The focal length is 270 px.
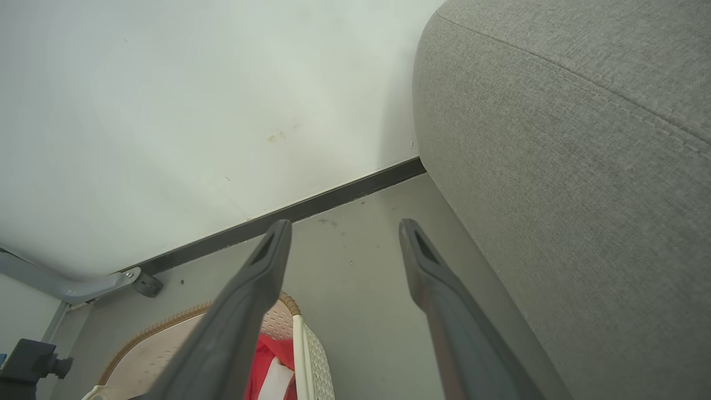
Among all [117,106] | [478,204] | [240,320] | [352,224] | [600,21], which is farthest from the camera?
[352,224]

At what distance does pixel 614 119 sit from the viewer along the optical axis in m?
0.137

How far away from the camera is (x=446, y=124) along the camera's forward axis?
30.0 centimetres

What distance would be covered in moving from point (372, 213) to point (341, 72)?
0.272 m

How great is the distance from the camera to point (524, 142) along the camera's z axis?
0.630 feet

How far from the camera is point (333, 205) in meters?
0.613

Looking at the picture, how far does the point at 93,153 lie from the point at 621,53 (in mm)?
670

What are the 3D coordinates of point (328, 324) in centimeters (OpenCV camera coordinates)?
(-5.0, 17.9, 46.3)

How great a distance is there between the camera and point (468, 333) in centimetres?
6.4

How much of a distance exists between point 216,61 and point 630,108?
18.20 inches

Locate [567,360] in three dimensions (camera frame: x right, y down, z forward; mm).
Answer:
(167, 111, 208)

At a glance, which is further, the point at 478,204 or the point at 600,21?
the point at 478,204

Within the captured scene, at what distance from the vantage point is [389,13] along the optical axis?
378 millimetres

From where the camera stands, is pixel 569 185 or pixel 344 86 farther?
pixel 344 86

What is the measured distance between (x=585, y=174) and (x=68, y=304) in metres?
0.973

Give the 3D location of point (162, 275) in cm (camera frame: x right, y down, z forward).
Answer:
(-48.4, 13.8, 66.1)

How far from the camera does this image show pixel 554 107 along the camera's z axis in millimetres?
168

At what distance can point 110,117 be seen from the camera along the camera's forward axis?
411 millimetres

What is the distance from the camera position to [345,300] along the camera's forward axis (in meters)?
0.479

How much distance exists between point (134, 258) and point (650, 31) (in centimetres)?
87.3

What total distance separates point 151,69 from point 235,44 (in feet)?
0.423

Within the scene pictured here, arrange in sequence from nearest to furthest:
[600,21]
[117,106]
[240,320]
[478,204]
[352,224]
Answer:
[240,320] → [600,21] → [478,204] → [117,106] → [352,224]
